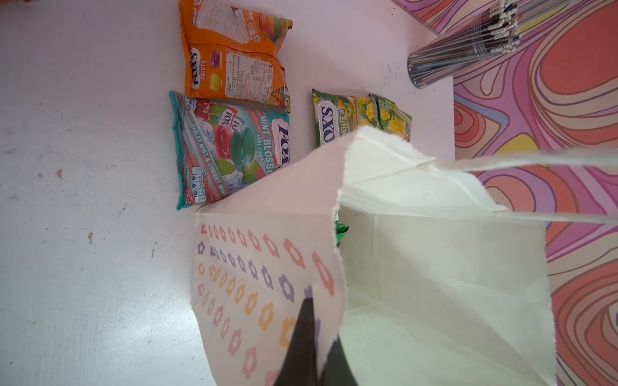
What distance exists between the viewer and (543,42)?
1.773 ft

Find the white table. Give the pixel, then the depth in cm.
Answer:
[84,200], 21.8 cm

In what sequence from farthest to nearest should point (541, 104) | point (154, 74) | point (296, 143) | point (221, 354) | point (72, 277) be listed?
point (541, 104) → point (296, 143) → point (154, 74) → point (72, 277) → point (221, 354)

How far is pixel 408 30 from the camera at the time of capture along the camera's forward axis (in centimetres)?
53.2

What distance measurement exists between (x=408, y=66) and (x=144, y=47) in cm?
52.4

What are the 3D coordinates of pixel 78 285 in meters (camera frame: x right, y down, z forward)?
(-0.232, 0.089, 0.215)

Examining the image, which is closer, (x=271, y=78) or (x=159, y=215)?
(x=159, y=215)

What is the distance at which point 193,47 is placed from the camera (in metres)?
0.252

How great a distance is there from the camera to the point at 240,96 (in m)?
0.284

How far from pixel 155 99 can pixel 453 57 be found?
1.800ft

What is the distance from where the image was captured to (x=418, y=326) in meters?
0.247

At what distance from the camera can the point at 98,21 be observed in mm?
227

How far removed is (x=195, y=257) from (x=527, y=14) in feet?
2.974

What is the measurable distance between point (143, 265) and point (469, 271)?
1.148 feet

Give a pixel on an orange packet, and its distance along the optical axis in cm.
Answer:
(234,56), 25.9 cm

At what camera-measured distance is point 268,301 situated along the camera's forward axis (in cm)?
11.3

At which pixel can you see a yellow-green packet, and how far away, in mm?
(351, 113), 378 mm

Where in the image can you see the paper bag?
(267,267)

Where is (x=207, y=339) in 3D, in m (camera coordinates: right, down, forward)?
(-0.078, 0.105, 0.163)

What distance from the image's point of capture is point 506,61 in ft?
1.968

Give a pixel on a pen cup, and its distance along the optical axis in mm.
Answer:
(461, 56), 446 mm

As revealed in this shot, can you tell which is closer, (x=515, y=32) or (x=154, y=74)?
(x=154, y=74)

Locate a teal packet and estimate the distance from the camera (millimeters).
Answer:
[227, 150], 261 millimeters
